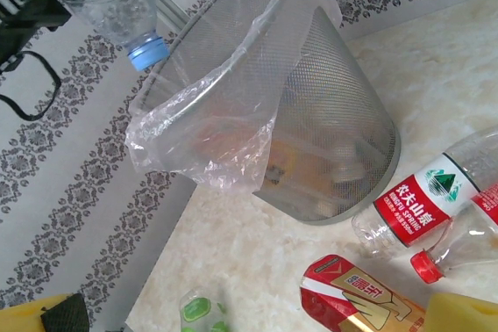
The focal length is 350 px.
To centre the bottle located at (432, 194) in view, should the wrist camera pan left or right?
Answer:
right
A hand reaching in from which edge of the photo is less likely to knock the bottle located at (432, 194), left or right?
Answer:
left
